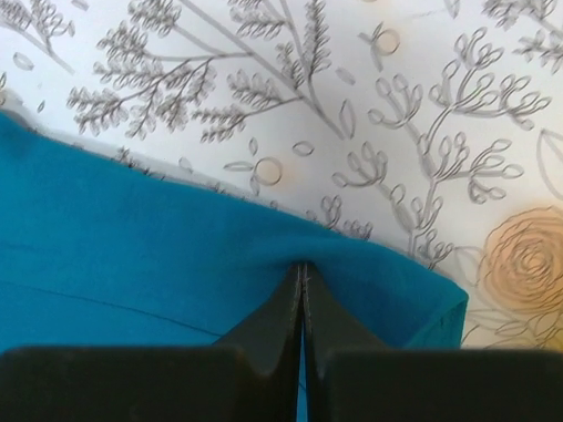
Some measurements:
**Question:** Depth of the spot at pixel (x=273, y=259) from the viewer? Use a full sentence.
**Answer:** Relative to the camera, the spot at pixel (x=273, y=259) sits at a depth of 147 millimeters.

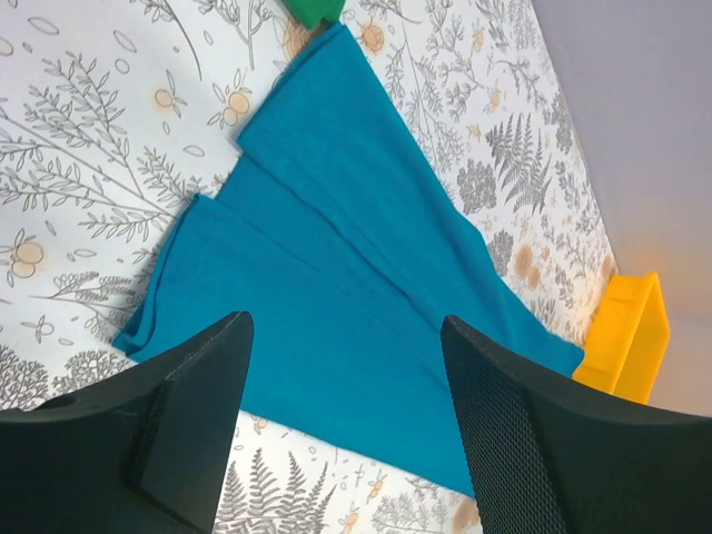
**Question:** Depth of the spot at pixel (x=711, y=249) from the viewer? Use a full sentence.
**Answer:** Relative to the camera, the spot at pixel (x=711, y=249) sits at a depth of 641 millimeters.

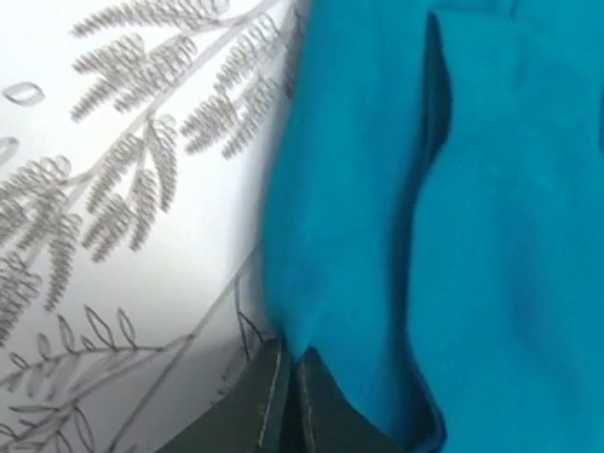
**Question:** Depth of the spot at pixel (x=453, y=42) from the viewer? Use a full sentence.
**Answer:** Relative to the camera, the spot at pixel (x=453, y=42) sits at a depth of 158 millimeters.

